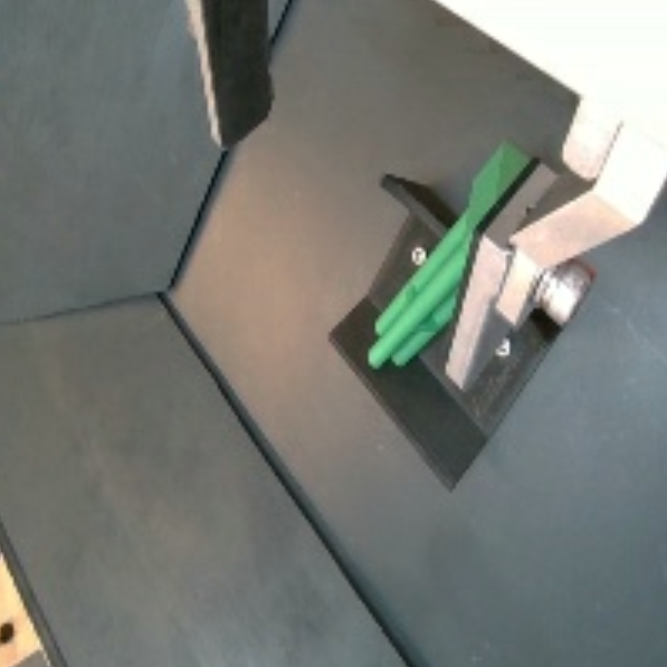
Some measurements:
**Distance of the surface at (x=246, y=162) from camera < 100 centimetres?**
yes

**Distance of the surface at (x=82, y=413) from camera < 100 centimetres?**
yes

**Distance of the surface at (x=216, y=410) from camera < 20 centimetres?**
no

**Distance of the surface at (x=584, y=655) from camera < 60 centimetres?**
yes

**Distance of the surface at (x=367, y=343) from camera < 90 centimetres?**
yes

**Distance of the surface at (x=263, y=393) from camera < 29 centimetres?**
no

